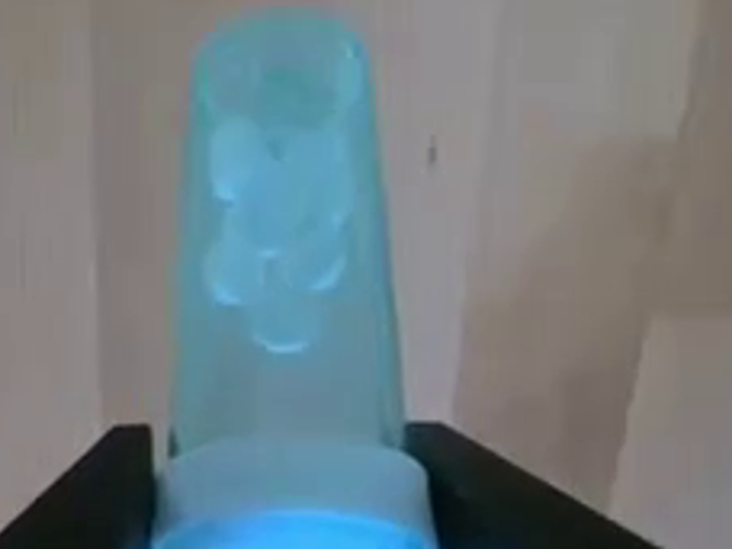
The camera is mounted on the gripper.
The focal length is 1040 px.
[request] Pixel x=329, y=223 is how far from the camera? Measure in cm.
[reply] 10 cm
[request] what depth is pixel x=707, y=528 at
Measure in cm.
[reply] 31 cm
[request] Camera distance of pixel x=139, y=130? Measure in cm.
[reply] 24 cm
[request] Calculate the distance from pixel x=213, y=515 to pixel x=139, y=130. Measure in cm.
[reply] 17 cm
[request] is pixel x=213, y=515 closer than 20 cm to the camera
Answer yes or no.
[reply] yes
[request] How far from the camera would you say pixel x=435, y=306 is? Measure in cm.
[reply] 27 cm
